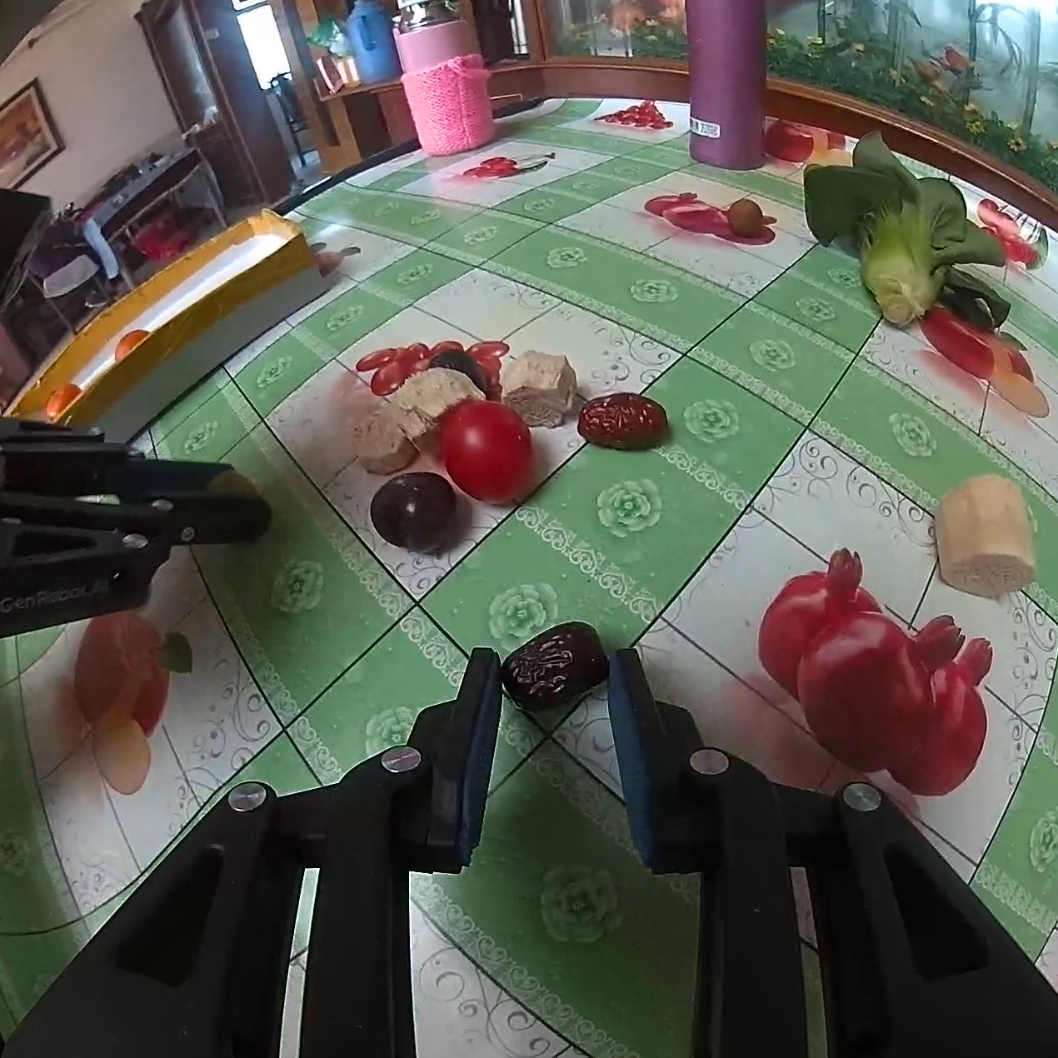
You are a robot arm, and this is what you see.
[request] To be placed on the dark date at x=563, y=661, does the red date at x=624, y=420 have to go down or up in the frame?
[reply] down
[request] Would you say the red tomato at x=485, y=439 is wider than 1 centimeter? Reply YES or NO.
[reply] YES
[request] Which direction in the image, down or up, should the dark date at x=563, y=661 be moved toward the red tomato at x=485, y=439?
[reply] up
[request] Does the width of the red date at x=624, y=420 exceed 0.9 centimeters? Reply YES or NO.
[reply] YES
